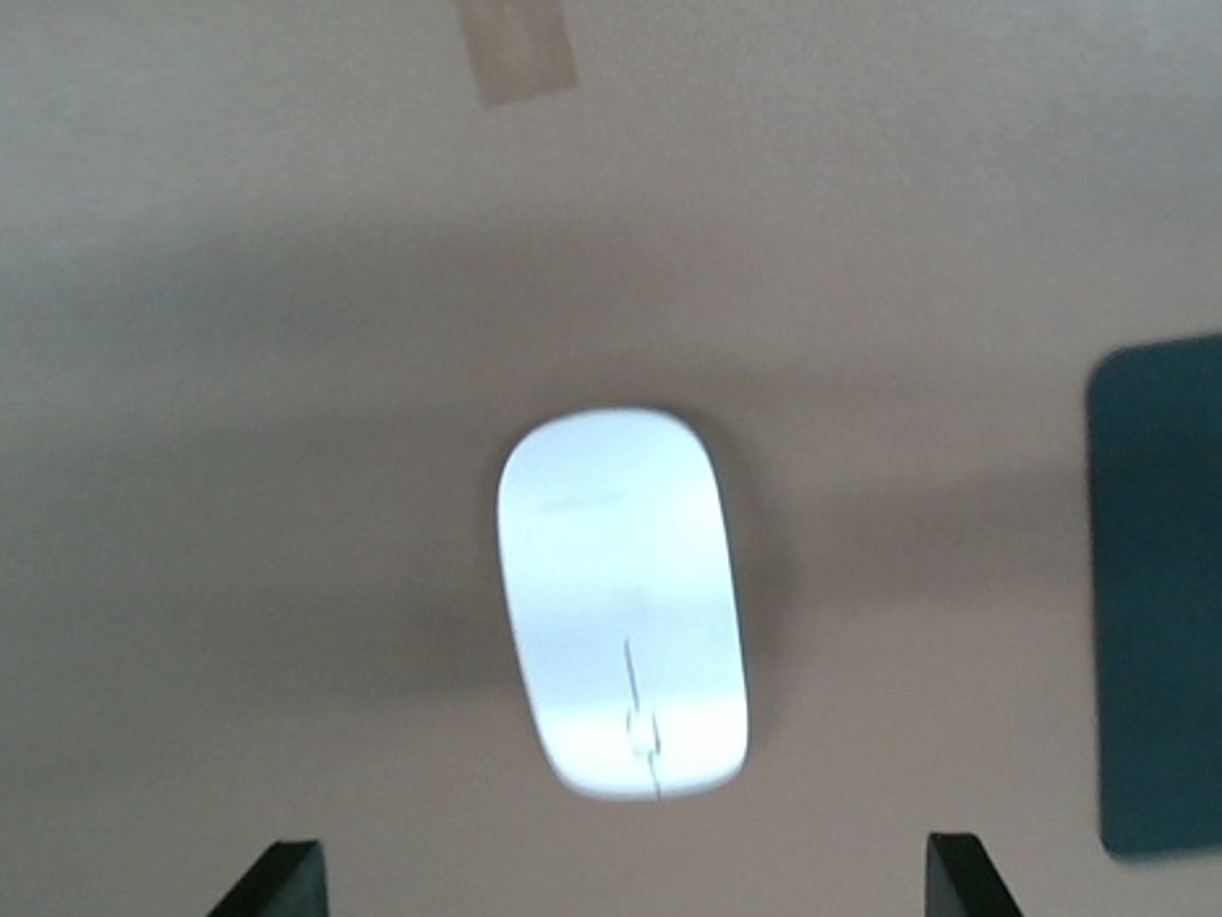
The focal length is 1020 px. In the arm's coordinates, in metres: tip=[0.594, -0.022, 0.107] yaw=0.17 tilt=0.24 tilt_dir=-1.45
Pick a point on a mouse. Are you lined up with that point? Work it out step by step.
Mouse: at (609, 500)
Going straight down, the gripper lands at: (658, 581)
Offset right in the picture ~ -0.011 m
Offset up in the picture ~ 0.022 m
Picture right, in the arm's axes = (cos(yaw), sin(yaw)) = (cos(0.17), sin(0.17)) = (0.986, 0.169)
Picture up, in the arm's axes = (-sin(yaw), cos(yaw)) = (-0.169, 0.986)
Move = offset right * picture right + offset up * picture up = -0.011 * (0.986, 0.169) + 0.022 * (-0.169, 0.986) = (-0.015, 0.020) m
Target = tip + move = (0.594, -0.022) + (-0.015, 0.020) = (0.579, -0.002) m
Length of the move = sqrt((-0.015)**2 + 0.020**2) = 0.025 m
Lined up (within 0.02 m)? 0.025 >= 0.02, so no
